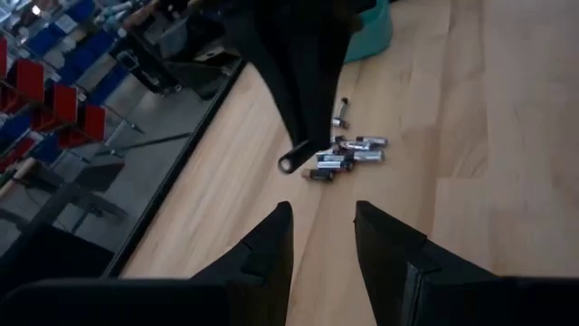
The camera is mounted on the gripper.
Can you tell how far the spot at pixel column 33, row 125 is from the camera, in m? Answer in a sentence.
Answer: The distance between the lens and the spot at pixel column 33, row 125 is 3.420 m.
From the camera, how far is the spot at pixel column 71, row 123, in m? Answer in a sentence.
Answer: In camera coordinates, the spot at pixel column 71, row 123 has a depth of 3.321 m.
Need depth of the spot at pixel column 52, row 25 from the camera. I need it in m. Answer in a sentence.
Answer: Looking through the camera, the spot at pixel column 52, row 25 is about 4.474 m away.
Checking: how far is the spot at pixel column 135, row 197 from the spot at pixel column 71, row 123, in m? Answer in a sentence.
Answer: The distance separating the spot at pixel column 135, row 197 and the spot at pixel column 71, row 123 is roughly 1.417 m.
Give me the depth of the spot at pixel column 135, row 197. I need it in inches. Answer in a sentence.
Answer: Looking through the camera, the spot at pixel column 135, row 197 is about 109.0 in away.
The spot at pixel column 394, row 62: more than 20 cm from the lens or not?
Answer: Yes.
